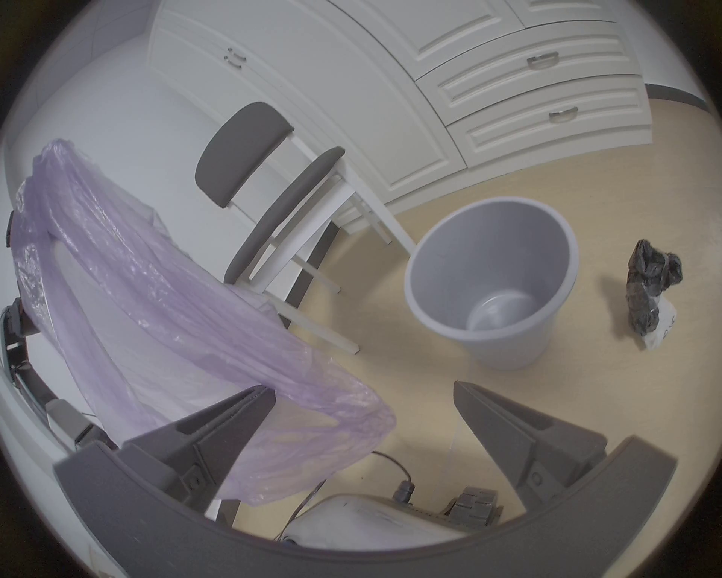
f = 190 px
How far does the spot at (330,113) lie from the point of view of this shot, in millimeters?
The camera is 587 millimeters from the spot at (330,113).
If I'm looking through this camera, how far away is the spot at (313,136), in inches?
The spot at (313,136) sits about 27.2 inches away.
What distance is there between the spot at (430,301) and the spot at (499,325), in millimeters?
About 199 millimeters, straight-line.
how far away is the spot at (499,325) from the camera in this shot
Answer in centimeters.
36.2 centimeters, roughly.
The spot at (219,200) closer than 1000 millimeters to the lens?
Yep
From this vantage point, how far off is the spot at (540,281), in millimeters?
Roughly 261 millimeters.
